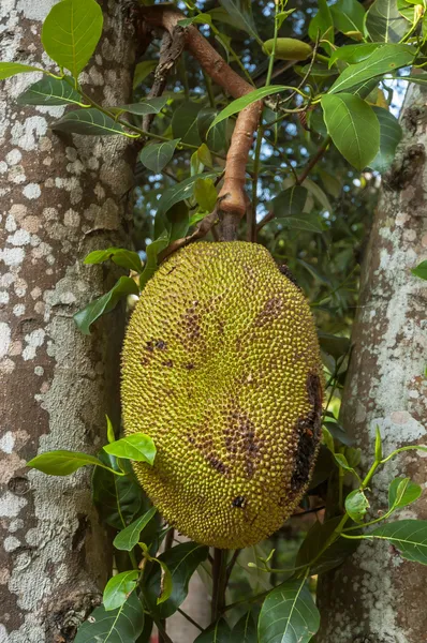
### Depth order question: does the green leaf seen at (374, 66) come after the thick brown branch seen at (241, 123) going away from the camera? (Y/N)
N

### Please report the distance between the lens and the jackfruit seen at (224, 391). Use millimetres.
1437 mm

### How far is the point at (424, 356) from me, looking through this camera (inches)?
64.0 in

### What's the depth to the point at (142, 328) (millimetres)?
1513 mm

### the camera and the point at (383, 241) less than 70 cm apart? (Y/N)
N

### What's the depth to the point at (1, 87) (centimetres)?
166.4 cm

